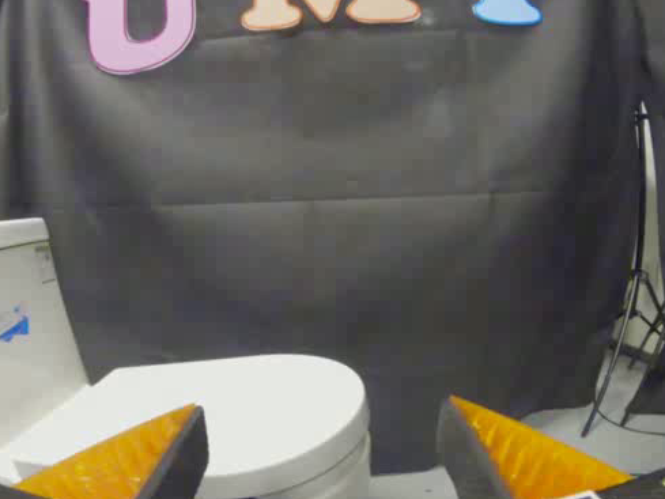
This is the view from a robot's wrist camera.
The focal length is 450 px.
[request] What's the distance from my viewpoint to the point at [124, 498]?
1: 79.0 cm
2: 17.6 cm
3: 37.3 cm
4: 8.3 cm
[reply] 4
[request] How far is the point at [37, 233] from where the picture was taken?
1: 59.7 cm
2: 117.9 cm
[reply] 1
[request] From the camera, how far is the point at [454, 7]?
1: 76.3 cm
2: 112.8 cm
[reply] 1
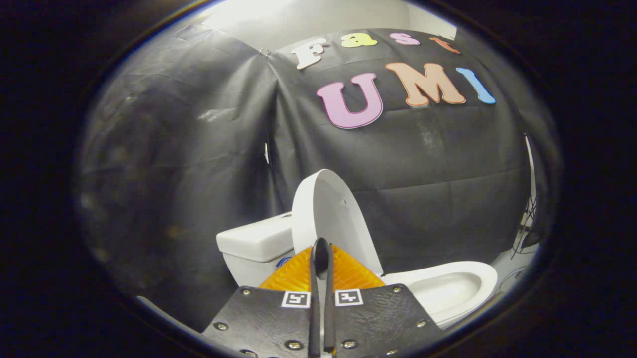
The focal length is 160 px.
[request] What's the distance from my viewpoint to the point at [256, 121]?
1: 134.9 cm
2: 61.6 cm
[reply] 2
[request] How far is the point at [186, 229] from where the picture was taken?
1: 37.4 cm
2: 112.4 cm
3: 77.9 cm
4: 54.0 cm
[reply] 1
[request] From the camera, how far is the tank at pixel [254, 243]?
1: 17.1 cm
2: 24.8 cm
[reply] 1
